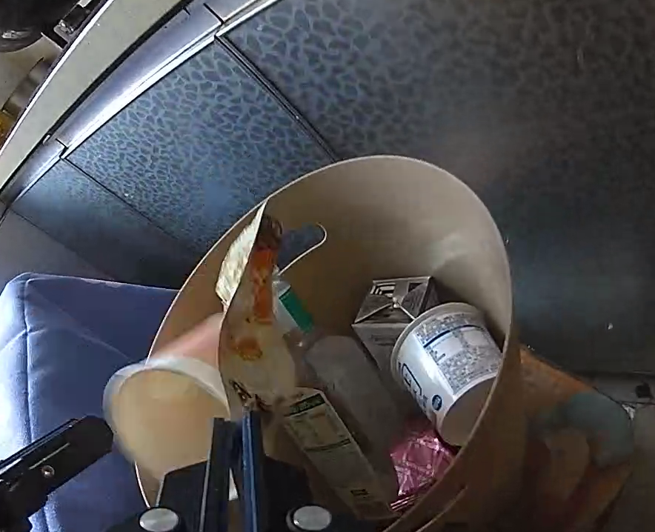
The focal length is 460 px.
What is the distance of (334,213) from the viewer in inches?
10.84

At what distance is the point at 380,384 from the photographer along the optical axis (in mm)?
280

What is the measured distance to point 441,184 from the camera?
0.20 m

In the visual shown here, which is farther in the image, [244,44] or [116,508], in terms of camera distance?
[244,44]

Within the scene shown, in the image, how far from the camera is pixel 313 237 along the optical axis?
0.983 ft

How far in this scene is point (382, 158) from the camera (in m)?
0.23

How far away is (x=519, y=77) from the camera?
274mm

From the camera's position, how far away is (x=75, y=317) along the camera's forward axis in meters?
0.44

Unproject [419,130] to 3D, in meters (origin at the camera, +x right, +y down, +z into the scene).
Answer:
(0.077, -0.109, 0.354)

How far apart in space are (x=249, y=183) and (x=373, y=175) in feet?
0.93

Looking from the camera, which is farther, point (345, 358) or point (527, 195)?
point (527, 195)

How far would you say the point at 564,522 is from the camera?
9.72 inches

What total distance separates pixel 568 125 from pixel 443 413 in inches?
8.82

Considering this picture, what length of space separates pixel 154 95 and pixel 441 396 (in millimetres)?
372

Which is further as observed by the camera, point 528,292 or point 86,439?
point 528,292

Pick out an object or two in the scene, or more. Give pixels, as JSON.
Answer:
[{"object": "wrapper", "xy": [257, 325]}]

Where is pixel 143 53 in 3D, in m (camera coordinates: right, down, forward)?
(-0.156, -0.198, 0.356)

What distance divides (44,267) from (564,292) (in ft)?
3.16
